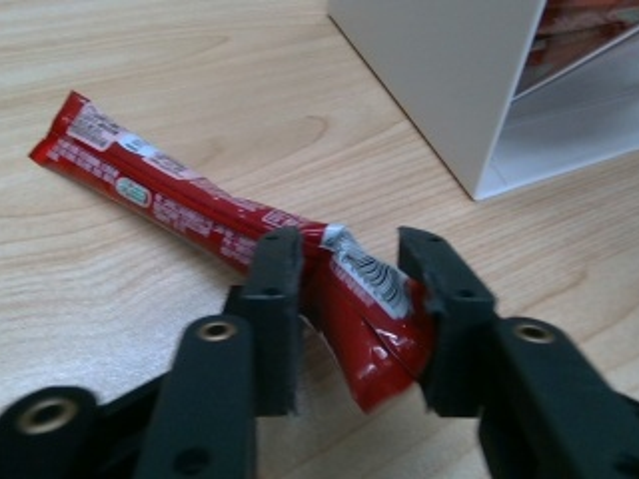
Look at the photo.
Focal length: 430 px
The depth of the point at [454, 442] is 11 centimetres.
The estimated depth of the red packet @ [212, 214] from the camera is 10 centimetres.
The point at [494, 358] appears at a camera distance of 7 centimetres.
Along the camera's viewing axis, the point at [548, 336] is 7 centimetres out.
Of the two, the point at [406, 66] and the point at [448, 446], the farther is the point at [406, 66].
The point at [378, 176] has a depth from the camera of 15 centimetres.
